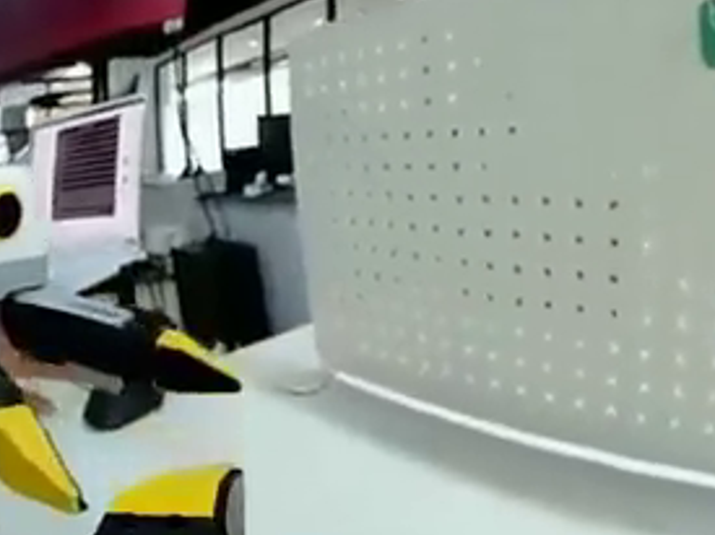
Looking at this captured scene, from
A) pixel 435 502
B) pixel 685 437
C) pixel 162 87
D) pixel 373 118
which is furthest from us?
pixel 162 87

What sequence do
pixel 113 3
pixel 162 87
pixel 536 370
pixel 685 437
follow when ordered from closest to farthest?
pixel 685 437 < pixel 536 370 < pixel 113 3 < pixel 162 87

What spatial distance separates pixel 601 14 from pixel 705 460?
321 mm

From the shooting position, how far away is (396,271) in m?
0.49

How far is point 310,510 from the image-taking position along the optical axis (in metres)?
0.38

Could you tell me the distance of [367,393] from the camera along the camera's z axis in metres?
0.56

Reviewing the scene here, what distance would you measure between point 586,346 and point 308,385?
32.1 cm

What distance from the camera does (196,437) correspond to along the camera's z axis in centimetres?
50.2

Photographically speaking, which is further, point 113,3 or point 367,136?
point 113,3

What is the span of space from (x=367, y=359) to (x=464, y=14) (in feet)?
1.12

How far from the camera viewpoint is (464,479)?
0.40 m

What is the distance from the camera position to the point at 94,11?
0.65 m

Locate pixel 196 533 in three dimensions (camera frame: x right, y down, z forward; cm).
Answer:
(-3.0, 4.6, 8.5)

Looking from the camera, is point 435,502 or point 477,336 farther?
point 477,336

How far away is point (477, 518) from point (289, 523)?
133 mm

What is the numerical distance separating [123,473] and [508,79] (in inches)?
18.05

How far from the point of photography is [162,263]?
465.0 centimetres

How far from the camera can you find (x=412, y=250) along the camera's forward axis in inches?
18.63

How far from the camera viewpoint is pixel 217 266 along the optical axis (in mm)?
2536

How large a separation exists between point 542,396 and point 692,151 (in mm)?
222

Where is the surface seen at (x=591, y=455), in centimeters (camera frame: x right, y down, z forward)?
(17.5, 15.2, 38.5)

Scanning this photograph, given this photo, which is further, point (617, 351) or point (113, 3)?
point (113, 3)

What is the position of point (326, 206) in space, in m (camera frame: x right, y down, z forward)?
(-0.032, -0.060, 0.549)
